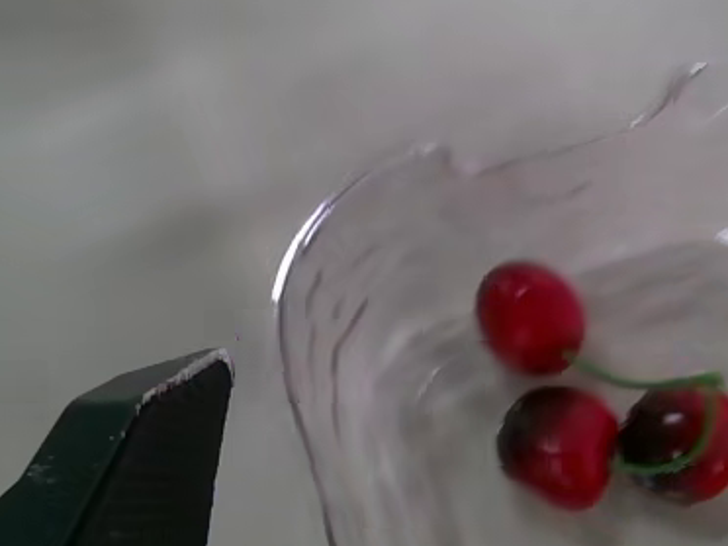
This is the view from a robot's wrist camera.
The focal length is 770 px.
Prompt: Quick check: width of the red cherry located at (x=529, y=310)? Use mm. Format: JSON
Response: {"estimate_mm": 29}

